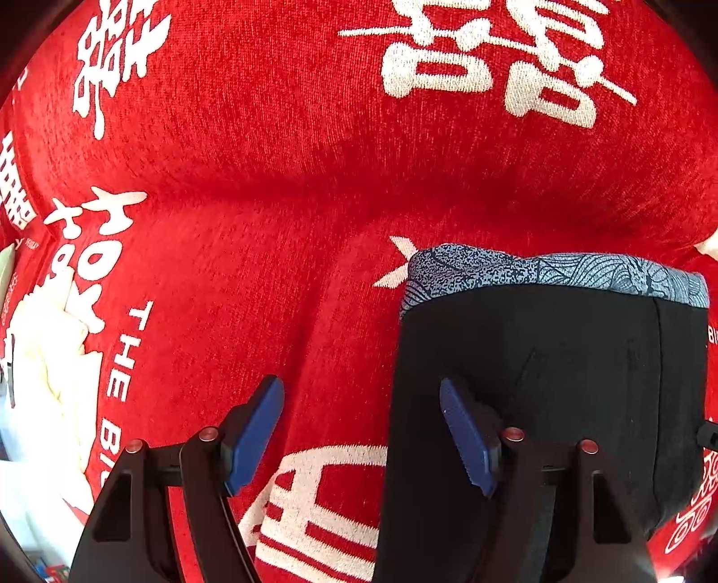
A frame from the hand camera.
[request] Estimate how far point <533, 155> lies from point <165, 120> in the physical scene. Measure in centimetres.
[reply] 29.9 cm
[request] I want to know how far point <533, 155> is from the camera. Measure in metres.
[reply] 0.143 m
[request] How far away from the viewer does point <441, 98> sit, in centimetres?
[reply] 12.9 cm
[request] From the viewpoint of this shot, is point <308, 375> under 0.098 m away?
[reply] nope
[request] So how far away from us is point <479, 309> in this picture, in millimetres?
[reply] 120 mm
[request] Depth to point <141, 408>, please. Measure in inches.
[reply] 6.8 in
